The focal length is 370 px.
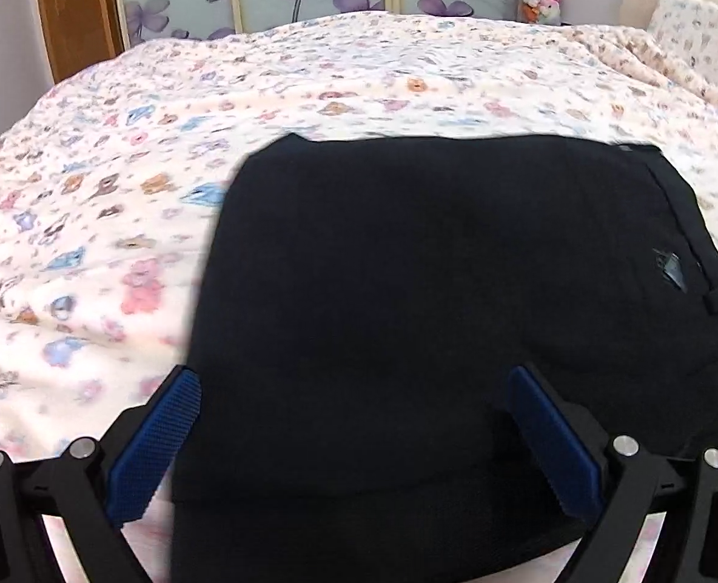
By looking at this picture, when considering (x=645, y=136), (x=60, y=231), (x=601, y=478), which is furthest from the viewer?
(x=645, y=136)

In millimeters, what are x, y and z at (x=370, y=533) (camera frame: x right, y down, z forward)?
(3, 71, 92)

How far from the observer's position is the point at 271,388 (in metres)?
0.121

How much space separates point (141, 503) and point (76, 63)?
3.182 meters

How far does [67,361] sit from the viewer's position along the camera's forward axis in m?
0.159

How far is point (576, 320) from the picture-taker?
129mm

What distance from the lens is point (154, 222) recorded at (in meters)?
0.255

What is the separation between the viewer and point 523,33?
784 mm

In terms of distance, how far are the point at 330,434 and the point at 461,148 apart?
6.63 inches

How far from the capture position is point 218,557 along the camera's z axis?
8.8 centimetres

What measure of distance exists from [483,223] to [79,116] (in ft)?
2.192

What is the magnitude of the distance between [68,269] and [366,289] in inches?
9.07

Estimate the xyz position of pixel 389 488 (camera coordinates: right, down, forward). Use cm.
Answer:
(0.9, 6.0, 10.1)

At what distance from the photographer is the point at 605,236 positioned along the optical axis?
16.0 cm

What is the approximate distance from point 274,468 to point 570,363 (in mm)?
108

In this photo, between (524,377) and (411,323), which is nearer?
(524,377)

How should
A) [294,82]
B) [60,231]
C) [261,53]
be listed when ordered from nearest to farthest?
[60,231] < [294,82] < [261,53]

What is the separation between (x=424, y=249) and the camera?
0.156m

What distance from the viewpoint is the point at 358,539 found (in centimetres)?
9.1

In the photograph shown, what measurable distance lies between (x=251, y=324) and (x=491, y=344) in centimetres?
8.8

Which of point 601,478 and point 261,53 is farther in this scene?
point 261,53

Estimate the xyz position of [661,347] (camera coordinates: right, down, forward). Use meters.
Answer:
(0.130, 0.027, 0.120)

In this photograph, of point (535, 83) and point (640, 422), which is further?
point (535, 83)
